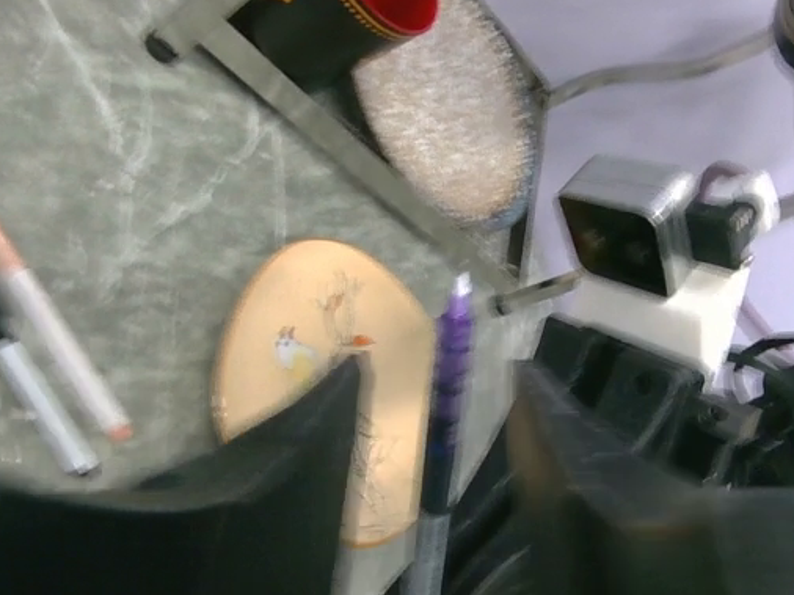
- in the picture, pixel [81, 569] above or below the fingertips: below
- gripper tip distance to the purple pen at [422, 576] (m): 0.06
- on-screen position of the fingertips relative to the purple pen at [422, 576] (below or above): above
